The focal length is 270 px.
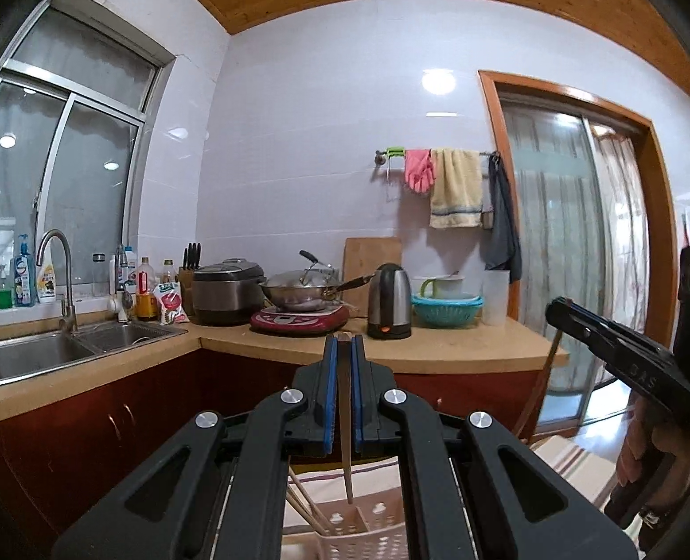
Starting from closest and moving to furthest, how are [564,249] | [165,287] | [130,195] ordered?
[165,287], [130,195], [564,249]

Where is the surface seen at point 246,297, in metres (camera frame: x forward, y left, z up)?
(0.994, 0.376, -0.066)

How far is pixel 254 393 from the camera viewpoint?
0.775 metres

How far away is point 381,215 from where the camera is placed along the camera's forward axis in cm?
121.7

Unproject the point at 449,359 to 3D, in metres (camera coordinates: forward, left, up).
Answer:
(0.620, -0.257, -0.197)

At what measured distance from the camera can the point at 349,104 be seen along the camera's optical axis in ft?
4.010

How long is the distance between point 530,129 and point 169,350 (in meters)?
2.051

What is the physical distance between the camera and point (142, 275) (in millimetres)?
929

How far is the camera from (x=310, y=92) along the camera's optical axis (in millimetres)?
1267

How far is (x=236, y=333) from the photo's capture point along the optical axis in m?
0.877

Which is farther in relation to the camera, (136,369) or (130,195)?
(130,195)

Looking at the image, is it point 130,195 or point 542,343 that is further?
point 130,195

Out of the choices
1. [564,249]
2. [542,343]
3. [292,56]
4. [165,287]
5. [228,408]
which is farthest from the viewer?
[292,56]

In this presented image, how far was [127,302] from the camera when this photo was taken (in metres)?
0.878

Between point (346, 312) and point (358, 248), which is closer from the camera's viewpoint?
point (346, 312)

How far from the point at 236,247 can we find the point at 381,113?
104.2 cm

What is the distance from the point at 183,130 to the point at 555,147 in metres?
2.264

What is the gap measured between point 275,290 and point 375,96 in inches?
43.37

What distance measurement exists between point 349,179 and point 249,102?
0.890 m

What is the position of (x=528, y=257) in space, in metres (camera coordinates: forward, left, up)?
(1.252, -1.009, 0.121)

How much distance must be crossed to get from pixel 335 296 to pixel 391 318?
0.266 m

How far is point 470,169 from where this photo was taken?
1.023 metres

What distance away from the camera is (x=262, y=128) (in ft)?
4.420
